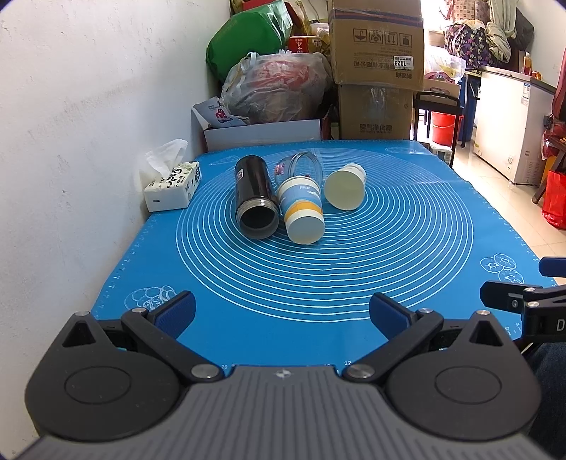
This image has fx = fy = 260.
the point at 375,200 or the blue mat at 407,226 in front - the blue mat at 407,226
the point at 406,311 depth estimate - 102 mm
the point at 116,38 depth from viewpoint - 326 mm
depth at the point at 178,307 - 118 mm
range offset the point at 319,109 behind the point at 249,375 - 760 mm
